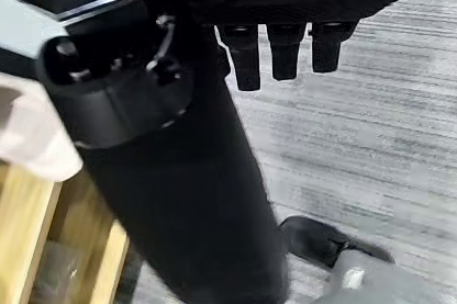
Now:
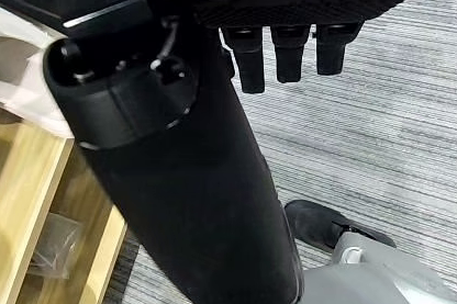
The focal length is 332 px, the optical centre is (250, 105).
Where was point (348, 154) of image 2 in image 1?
[343, 167]
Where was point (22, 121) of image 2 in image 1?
[10, 165]
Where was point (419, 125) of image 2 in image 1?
[412, 135]
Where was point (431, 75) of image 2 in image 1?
[423, 82]
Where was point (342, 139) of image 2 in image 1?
[336, 153]
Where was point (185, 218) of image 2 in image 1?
on the gripper
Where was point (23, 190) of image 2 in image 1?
[16, 232]
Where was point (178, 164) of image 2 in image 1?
on the gripper
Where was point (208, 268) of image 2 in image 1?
on the gripper
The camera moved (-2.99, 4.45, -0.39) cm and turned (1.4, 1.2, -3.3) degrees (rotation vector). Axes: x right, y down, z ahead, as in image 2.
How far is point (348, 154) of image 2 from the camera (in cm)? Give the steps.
Same point in image 1: (343, 167)
Lens distortion: small
Without the rotation = (343, 167) rotated by (-1.4, -1.2, 3.3) degrees = (332, 180)
Parallax in y = 180 − 154 = 26 px
Pixels from centre = 180 − 105 = 75 px
Depth = (focal length × move down − pixels from centre × move ahead) / parallax = (332 × 4.45 − 75 × (-0.39)) / 26 = (1477.4 − (-29.25)) / 26 = 1506.65 / 26 = 57.9 cm
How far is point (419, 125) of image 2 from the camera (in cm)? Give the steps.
Same point in image 1: (412, 135)
Lens distortion: small
Without the rotation = (412, 135) rotated by (-1.4, -1.2, 3.3) degrees = (402, 152)
Parallax in y = 152 − 125 = 27 px
Pixels from centre = 152 − 105 = 47 px
Depth = (focal length × move down − pixels from centre × move ahead) / parallax = (332 × 4.45 − 47 × (-0.39)) / 27 = (1477.4 − (-18.33)) / 27 = 1495.73 / 27 = 55.4 cm
